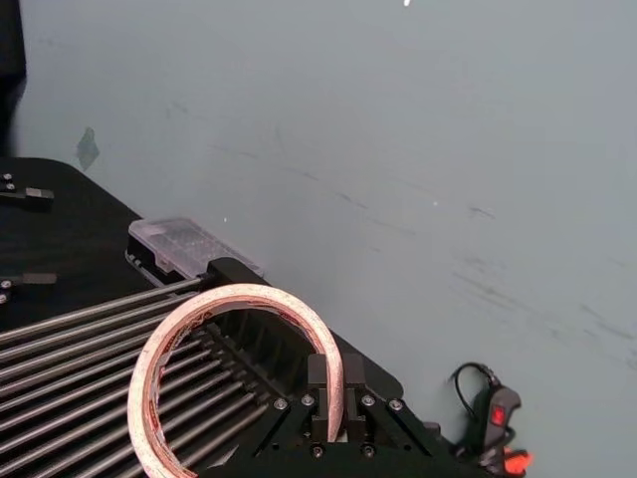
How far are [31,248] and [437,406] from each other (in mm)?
502

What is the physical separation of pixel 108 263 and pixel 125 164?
21.8 cm

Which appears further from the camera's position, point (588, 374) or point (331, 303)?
point (331, 303)

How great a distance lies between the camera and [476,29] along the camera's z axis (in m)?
0.321

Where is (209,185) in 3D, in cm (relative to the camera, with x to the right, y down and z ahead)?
(-15.2, -8.0, 53.2)

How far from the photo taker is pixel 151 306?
347mm

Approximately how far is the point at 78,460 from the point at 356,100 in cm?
37.3

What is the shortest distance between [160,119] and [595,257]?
554 mm

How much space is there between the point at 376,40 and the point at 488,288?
0.252m

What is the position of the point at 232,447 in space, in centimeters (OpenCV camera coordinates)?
(-6.9, 15.8, 30.4)

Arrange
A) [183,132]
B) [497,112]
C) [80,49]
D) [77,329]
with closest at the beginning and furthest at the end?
[77,329]
[497,112]
[183,132]
[80,49]

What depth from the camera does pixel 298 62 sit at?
422 mm

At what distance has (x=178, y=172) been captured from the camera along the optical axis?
56.4 cm

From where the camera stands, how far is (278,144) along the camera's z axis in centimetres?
45.4

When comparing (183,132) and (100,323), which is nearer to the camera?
(100,323)

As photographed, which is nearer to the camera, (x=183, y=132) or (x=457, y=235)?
(x=457, y=235)

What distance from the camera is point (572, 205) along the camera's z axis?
300 millimetres

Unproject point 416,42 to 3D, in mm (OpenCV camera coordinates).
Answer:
(85, -182, 349)

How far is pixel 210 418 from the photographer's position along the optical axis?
1.036 feet

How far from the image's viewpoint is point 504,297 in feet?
1.107

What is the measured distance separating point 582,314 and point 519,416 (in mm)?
111

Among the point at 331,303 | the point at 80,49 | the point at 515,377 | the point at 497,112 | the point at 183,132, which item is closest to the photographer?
the point at 497,112

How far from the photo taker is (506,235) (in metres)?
0.329
